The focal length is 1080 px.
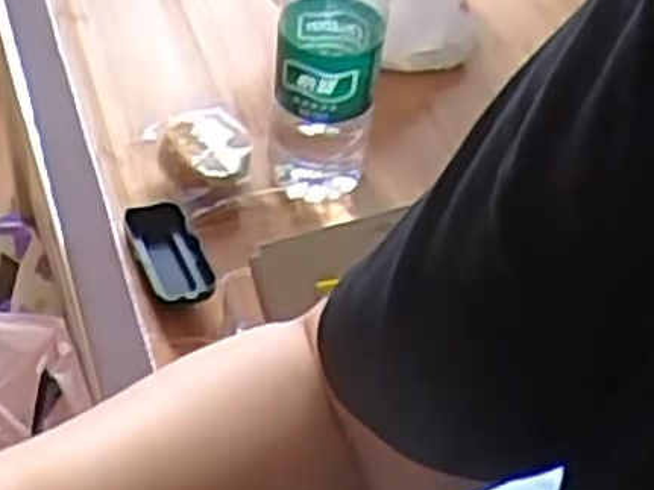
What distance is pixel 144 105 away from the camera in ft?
3.775

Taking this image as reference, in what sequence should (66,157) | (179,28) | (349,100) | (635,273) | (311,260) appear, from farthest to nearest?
(179,28) > (66,157) > (349,100) > (311,260) > (635,273)

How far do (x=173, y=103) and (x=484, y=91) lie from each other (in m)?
0.330

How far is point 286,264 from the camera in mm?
798

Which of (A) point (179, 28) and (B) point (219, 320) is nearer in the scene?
(B) point (219, 320)

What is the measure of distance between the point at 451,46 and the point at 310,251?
1.294 ft

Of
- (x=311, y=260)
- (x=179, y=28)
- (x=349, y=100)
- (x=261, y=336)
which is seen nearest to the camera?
(x=261, y=336)

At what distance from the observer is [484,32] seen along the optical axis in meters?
1.129

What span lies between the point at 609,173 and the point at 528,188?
0.028 metres

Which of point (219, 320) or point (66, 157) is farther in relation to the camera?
point (66, 157)

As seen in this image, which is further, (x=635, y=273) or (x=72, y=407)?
(x=72, y=407)

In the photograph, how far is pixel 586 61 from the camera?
308mm

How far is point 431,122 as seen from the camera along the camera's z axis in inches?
41.81

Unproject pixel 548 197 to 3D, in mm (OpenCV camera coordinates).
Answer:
(61, -13, 314)

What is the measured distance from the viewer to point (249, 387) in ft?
1.274

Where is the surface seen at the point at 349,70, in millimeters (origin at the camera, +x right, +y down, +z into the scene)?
(16, -138, 869)

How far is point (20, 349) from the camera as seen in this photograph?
0.962 metres

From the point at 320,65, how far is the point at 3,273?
57.7 centimetres

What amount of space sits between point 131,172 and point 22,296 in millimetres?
248

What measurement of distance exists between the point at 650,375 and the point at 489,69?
2.841 ft

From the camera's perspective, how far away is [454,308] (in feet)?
1.151

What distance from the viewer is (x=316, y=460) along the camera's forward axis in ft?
1.368

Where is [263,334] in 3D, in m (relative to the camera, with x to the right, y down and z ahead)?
(-0.026, 0.036, 0.436)
